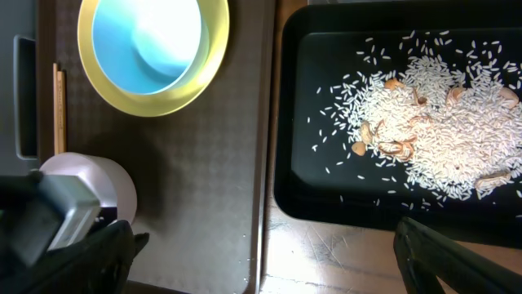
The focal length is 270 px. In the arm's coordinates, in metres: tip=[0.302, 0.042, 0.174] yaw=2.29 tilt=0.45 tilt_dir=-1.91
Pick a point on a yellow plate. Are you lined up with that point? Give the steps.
Yellow plate: at (158, 104)
Spot straight below the gripper: (300, 173)
Gap right in the image ≈ -0.157 m
Gap up in the image ≈ 0.072 m
Image right, in the arm's axes = (cos(yaw), sin(yaw)) = (cos(2.29), sin(2.29)) = (-0.659, 0.752)
Image up, in the arm's axes = (-sin(yaw), cos(yaw)) = (-0.752, -0.659)
Move = gap right × image right + gap up × image up = -0.157 × (-0.659, 0.752) + 0.072 × (-0.752, -0.659) = (0.049, -0.166) m
Target = tip + move = (0.302, 0.042) + (0.049, -0.166) = (0.351, -0.124) m
Length of the move = √(0.049² + (-0.166)²) = 0.173 m
Lined up (within 0.02 m)? 0.173 ≥ 0.02, so no
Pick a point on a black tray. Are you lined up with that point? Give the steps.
Black tray: at (327, 32)
Spot straight below the gripper: (300, 173)
Gap right in the image ≈ 0.025 m
Gap up in the image ≈ 0.140 m
Image right, in the arm's axes = (cos(yaw), sin(yaw)) = (cos(2.29), sin(2.29)) = (-0.659, 0.752)
Image up, in the arm's axes = (-sin(yaw), cos(yaw)) = (-0.752, -0.659)
Move = gap right × image right + gap up × image up = 0.025 × (-0.659, 0.752) + 0.140 × (-0.752, -0.659) = (-0.122, -0.073) m
Target = tip + move = (0.302, 0.042) + (-0.122, -0.073) = (0.180, -0.031) m
Length of the move = √((-0.122)² + (-0.073)²) = 0.142 m
Lined up (within 0.02 m)? 0.142 ≥ 0.02, so no
